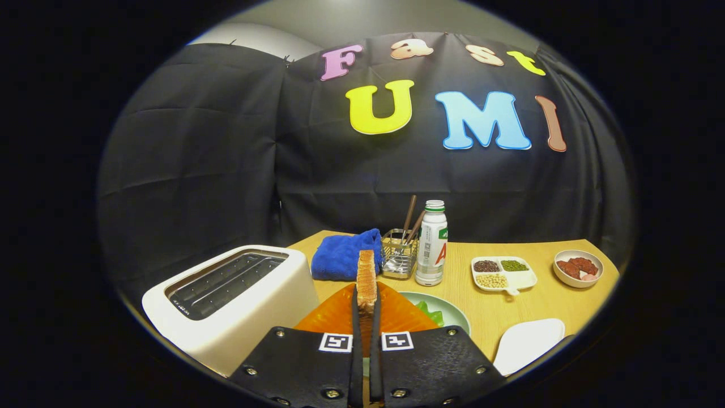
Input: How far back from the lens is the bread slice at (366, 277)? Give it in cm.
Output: 13.8 centimeters.
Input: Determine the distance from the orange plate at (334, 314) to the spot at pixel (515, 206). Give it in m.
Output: 0.712 meters.
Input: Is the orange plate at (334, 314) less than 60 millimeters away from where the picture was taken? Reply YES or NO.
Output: NO.
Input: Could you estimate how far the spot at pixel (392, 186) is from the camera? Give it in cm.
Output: 69.9 centimeters.
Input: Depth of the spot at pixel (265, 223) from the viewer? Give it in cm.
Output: 90.1 centimeters.
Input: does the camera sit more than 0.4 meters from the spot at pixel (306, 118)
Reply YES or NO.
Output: YES.
